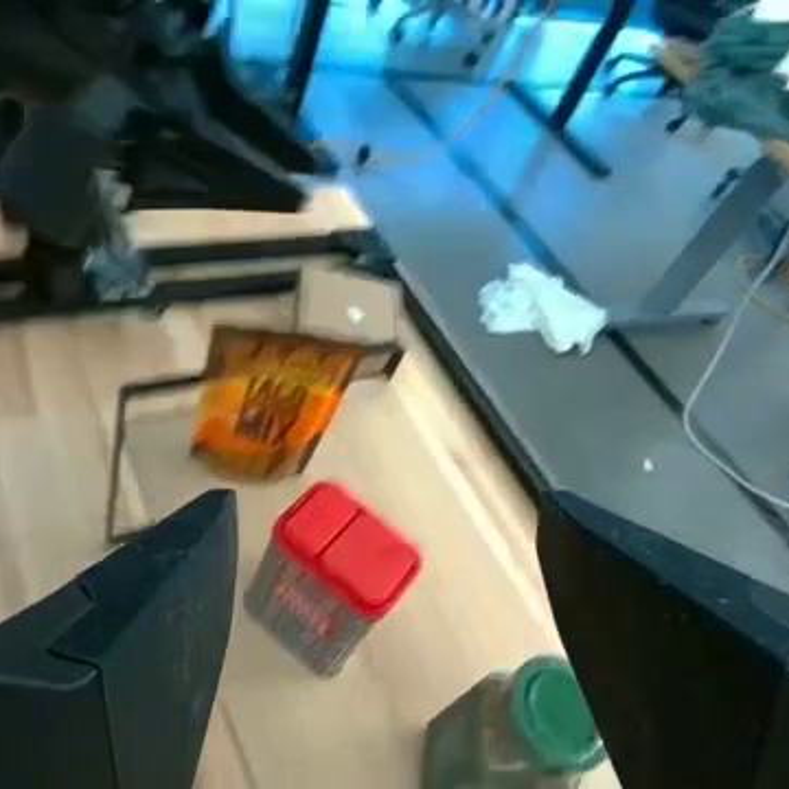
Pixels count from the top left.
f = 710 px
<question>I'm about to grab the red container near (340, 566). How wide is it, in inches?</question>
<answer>2.4 inches</answer>
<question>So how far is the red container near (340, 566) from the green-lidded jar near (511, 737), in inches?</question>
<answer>3.8 inches</answer>
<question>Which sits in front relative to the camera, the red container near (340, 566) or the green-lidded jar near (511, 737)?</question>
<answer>the green-lidded jar</answer>
